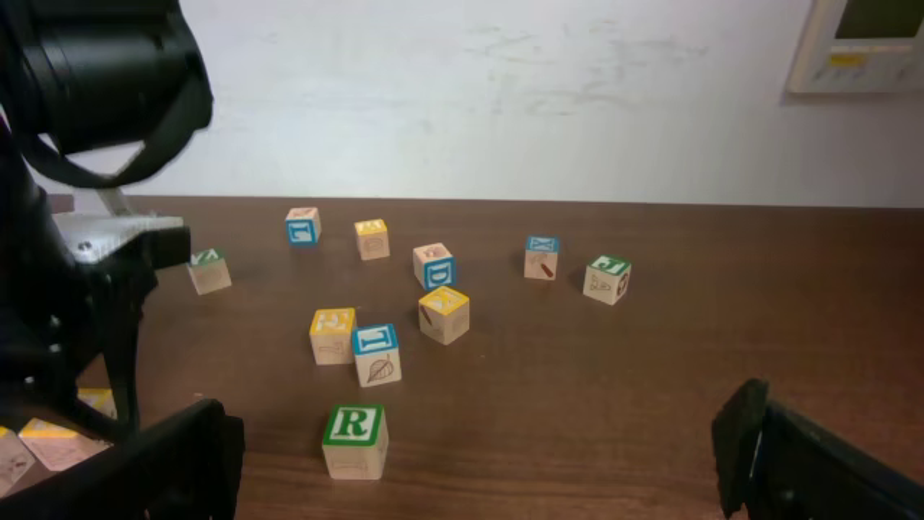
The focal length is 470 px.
Should the operator aim the camera further left or right to push the green-bordered cube at column 207, row 266 out of the frame sooner?
Right.
A tight bounding box around the green-bordered cube at column 207, row 266 must grow to also include the small cube at column 608, row 269. Which side edge has to be pushed outward, the right or left one?
Right.
